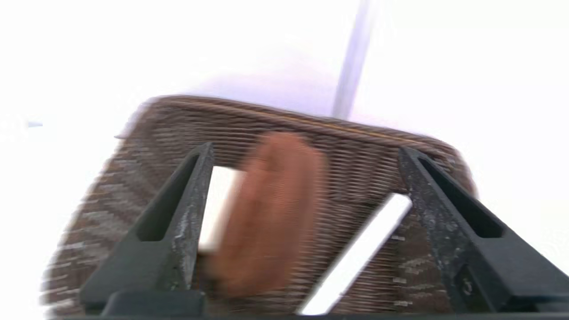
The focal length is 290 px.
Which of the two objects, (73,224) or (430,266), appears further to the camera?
(430,266)

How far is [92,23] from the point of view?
0.242 m

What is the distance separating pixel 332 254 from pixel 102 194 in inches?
8.55

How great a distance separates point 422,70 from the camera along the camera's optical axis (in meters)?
0.215

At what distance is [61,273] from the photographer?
7.32 inches

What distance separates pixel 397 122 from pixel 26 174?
0.431 m

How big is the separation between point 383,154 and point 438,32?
0.113 metres

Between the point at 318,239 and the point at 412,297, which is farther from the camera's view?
the point at 318,239

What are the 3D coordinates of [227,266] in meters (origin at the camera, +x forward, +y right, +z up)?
(0.240, -0.048, -0.087)

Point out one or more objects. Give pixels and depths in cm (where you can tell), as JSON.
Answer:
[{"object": "white block", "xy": [218, 209]}, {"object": "brown cloth", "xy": [266, 213], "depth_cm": 22.9}]

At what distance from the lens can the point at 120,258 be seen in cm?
6.8

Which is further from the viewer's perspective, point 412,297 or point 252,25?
point 412,297

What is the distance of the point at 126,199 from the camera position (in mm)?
231

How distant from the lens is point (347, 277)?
0.934ft

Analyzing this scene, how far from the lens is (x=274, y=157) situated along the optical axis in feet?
0.786

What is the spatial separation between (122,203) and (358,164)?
21.5 cm

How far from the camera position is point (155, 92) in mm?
295

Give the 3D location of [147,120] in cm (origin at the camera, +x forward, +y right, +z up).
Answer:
(25.7, -12.3, 3.8)
